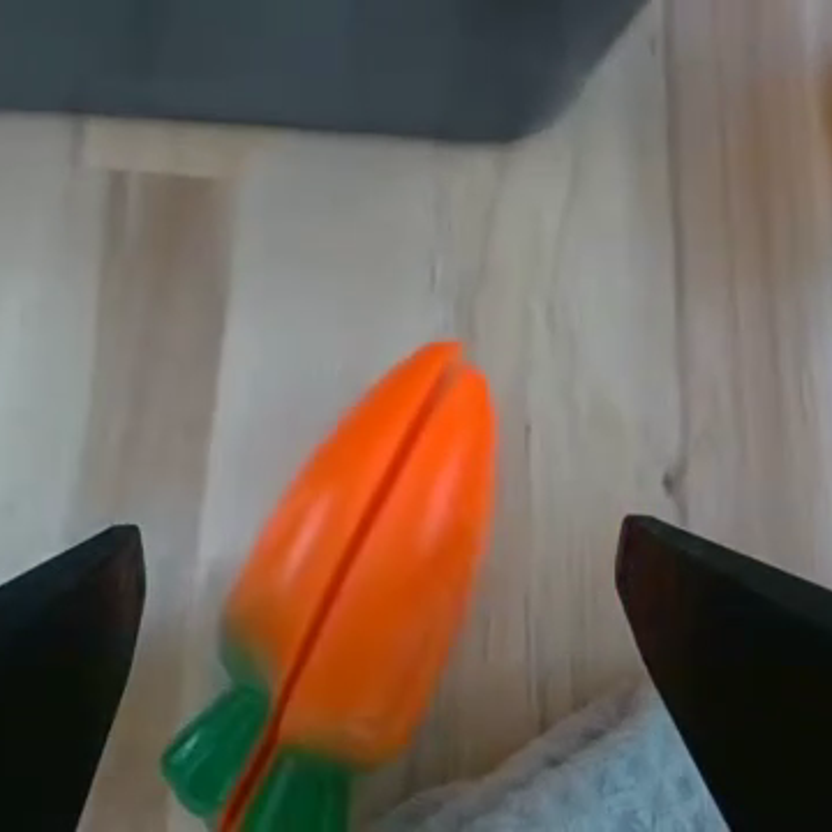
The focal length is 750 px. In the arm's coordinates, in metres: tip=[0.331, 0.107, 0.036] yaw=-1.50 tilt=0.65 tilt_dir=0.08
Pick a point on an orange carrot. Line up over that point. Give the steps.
Orange carrot: at (357, 576)
Where the gripper would land: (372, 562)
Gap right in the image ≈ -0.003 m
Gap up in the image ≈ -0.002 m
Image right, in the arm's axes = (cos(yaw), sin(yaw)) = (cos(-1.50), sin(-1.50)) = (0.071, -0.997)
Image up, in the arm's axes = (-sin(yaw), cos(yaw)) = (0.997, 0.071)
Move = gap right * image right + gap up * image up = -0.003 * (0.071, -0.997) + (-0.002) * (0.997, 0.071) = (-0.002, 0.003) m
Target = tip + move = (0.331, 0.107) + (-0.002, 0.003) = (0.329, 0.110) m
Length of the move = sqrt((-0.002)^2 + 0.003^2) = 0.004 m
Lined up already (within 0.02 m)? 0.004 < 0.02, so yes
